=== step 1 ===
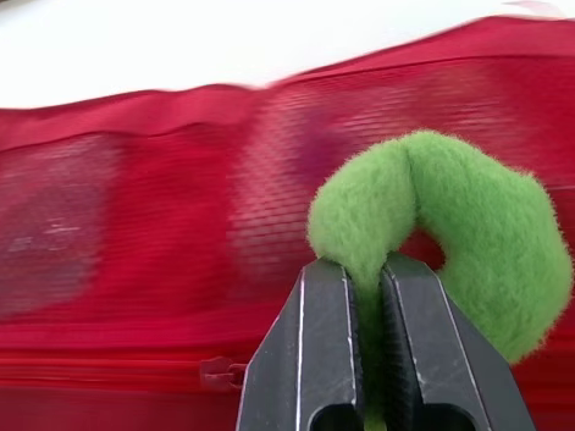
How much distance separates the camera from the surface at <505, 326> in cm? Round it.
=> roughly 8 cm
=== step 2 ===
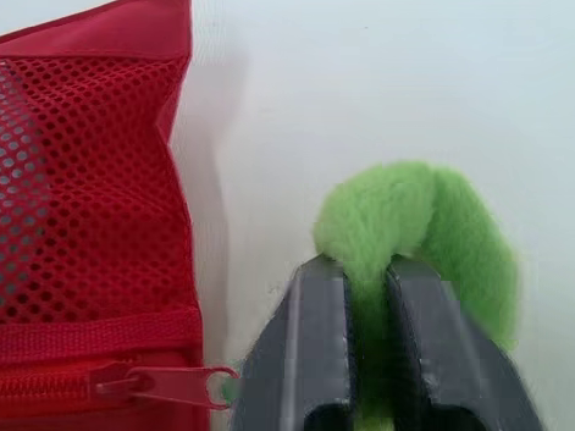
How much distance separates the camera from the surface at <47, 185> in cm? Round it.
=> roughly 13 cm
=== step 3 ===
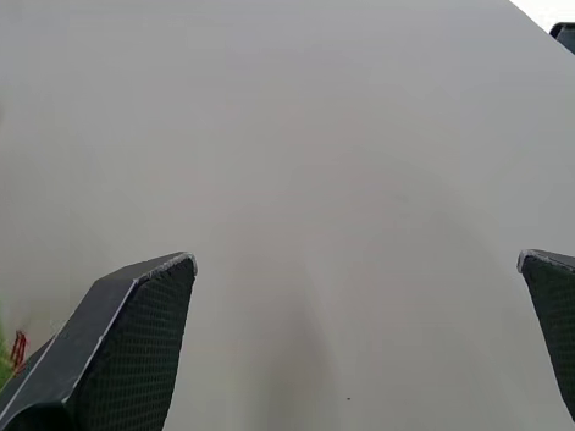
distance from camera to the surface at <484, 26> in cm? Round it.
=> roughly 32 cm
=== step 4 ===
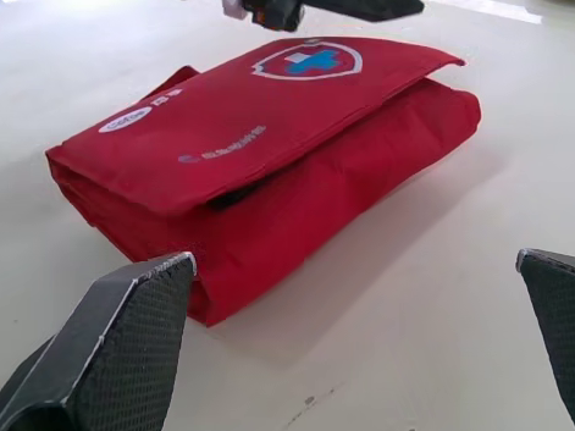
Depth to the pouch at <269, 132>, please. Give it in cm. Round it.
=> roughly 22 cm
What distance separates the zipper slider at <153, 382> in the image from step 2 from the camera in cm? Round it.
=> roughly 10 cm
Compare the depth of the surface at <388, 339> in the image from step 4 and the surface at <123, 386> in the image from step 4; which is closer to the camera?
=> the surface at <123, 386> in the image from step 4
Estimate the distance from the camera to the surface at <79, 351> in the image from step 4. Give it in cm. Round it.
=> roughly 6 cm
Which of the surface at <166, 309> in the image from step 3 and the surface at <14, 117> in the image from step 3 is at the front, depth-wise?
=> the surface at <166, 309> in the image from step 3
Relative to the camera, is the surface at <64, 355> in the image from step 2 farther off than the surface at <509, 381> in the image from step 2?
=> yes
